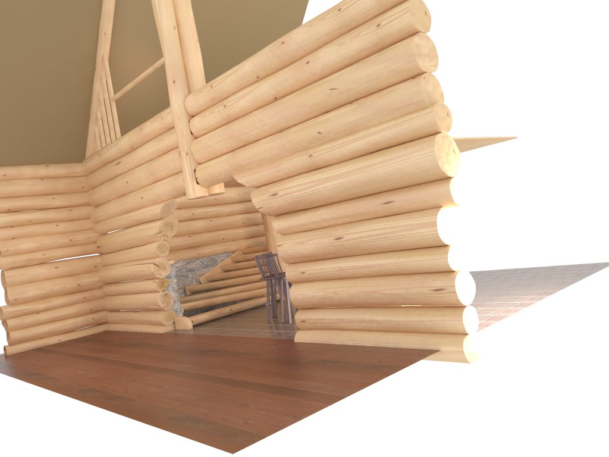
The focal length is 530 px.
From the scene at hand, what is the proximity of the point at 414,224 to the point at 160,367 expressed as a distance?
4.35 m

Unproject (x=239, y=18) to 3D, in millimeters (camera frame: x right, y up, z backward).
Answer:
(-1770, 5697, -14331)

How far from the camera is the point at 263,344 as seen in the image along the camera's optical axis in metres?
8.22

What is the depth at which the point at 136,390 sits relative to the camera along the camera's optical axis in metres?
6.74

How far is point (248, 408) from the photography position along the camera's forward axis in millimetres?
5195

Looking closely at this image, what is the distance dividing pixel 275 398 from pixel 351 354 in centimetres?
153

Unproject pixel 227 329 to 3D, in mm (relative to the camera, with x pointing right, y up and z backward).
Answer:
(-1512, -1979, -10353)

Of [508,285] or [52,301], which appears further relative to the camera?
[52,301]

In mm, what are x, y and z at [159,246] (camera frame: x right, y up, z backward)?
(-3130, -379, -11400)

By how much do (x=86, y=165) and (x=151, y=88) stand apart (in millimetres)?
2600

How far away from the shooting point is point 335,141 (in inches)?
281

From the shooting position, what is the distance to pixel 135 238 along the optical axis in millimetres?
12002

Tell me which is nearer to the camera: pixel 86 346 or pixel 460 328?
pixel 460 328

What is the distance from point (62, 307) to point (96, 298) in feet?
2.72

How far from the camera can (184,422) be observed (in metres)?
5.12

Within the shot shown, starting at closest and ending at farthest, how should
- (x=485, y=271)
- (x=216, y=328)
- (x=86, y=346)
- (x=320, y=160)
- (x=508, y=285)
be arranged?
(x=320, y=160), (x=508, y=285), (x=216, y=328), (x=86, y=346), (x=485, y=271)

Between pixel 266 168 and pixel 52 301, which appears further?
pixel 52 301

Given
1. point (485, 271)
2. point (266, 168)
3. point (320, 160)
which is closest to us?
point (320, 160)

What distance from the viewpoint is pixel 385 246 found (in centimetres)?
664

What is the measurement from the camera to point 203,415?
5.24m

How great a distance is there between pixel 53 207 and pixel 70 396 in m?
7.37

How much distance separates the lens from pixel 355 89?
6728 mm

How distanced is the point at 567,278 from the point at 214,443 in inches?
293
